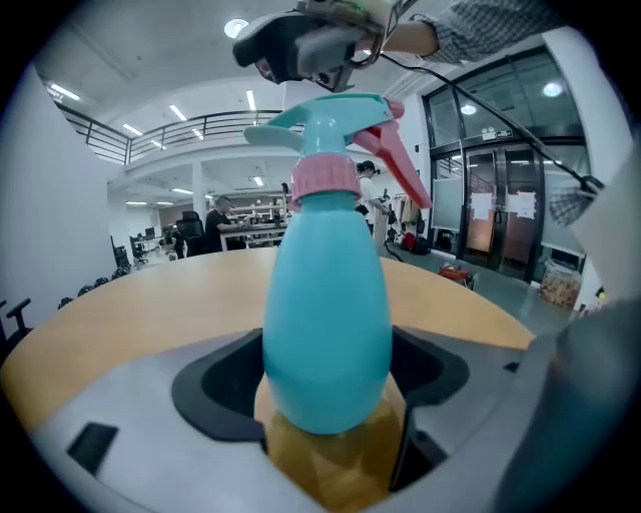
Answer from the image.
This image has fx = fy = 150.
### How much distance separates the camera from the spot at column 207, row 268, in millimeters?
371 millimeters

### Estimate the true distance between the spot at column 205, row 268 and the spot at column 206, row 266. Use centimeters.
2.2 centimeters

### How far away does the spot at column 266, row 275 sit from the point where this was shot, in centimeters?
33.4 centimeters

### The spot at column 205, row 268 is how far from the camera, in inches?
14.4 inches

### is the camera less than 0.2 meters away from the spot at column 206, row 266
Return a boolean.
false

